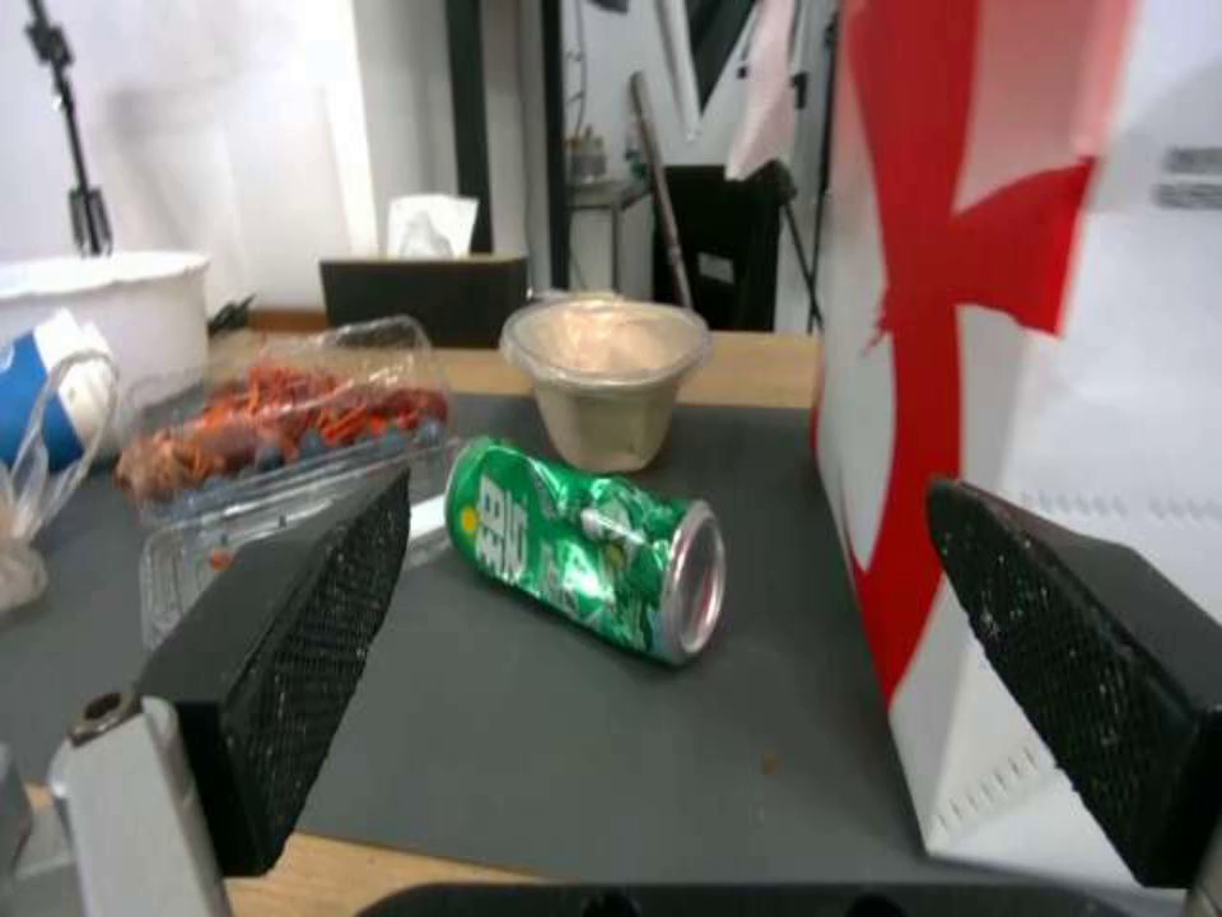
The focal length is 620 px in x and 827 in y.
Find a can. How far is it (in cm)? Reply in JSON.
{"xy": [625, 558], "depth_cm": 29.3}
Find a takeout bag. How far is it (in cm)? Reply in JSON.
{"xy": [1020, 275], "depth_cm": 16.0}
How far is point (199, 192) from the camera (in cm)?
86.9
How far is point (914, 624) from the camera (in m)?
0.220
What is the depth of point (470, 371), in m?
0.676
